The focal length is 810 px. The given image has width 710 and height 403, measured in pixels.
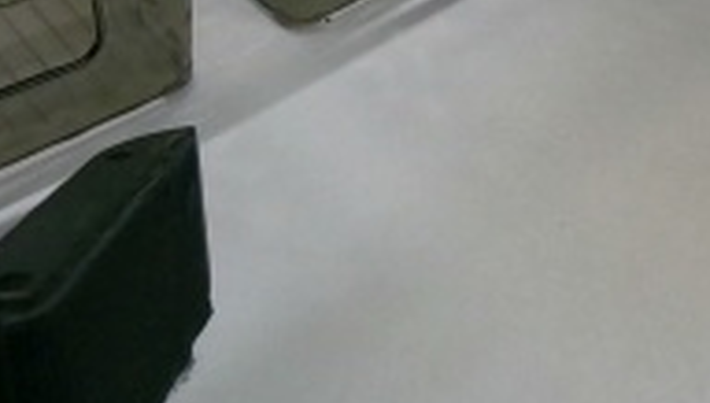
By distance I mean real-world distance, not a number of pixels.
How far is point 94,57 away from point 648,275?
0.604 ft

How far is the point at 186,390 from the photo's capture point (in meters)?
0.221

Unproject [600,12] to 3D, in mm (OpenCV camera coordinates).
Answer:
(106, -81, 330)

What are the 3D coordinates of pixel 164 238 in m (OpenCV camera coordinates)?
(-0.020, 0.004, 0.090)

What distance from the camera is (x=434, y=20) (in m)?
0.314

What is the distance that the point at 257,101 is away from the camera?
0.280 m

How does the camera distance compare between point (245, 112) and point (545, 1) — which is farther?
point (545, 1)

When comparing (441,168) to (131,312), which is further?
(441,168)

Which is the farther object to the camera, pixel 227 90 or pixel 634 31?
pixel 634 31

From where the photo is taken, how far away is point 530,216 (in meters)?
0.264

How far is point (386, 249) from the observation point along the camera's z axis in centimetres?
25.1

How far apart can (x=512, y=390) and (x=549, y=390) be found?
0.036 feet

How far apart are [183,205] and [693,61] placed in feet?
0.924

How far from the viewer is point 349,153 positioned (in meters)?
0.271

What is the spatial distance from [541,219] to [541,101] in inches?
2.15

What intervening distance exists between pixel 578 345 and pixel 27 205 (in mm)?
167

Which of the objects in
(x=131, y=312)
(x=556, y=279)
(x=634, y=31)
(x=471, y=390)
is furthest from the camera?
(x=634, y=31)

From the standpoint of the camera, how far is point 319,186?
0.859 feet

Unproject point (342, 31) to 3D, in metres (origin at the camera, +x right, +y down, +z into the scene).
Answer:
(-0.004, -0.065, 0.304)

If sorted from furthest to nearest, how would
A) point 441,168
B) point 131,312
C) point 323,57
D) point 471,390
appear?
point 323,57, point 441,168, point 471,390, point 131,312

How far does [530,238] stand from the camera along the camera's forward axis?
25.9 centimetres

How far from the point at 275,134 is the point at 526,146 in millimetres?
88

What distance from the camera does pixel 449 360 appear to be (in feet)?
0.761
